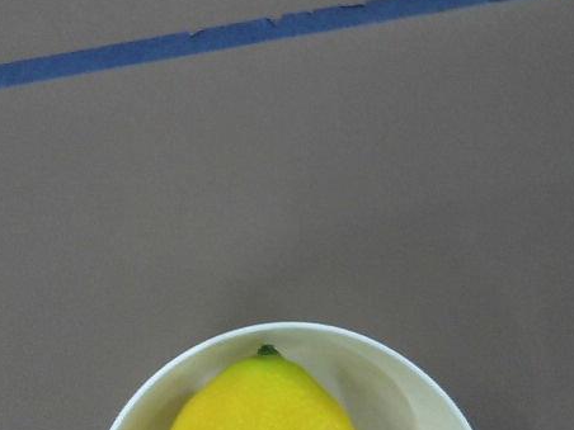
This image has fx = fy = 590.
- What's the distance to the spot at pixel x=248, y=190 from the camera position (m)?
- 0.224 m
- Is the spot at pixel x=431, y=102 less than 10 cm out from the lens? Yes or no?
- no
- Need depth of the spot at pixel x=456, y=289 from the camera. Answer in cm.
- 22.3 cm
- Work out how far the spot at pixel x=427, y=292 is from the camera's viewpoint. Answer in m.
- 0.222 m
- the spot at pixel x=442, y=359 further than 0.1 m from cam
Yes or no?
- yes
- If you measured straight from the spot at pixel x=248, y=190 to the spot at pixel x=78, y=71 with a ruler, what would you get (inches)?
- 3.2 in
